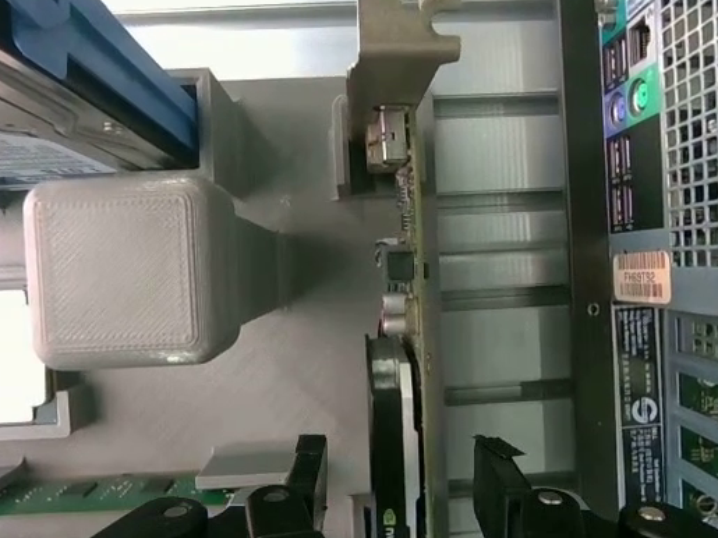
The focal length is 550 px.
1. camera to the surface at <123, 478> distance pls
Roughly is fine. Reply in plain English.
The surface at <123, 478> is at a depth of 9 inches.
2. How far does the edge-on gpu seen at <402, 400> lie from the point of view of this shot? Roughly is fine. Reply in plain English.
The scene depth at the edge-on gpu seen at <402, 400> is 6 inches.
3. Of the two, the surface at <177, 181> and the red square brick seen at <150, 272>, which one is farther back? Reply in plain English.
The camera can't see the red square brick from here.
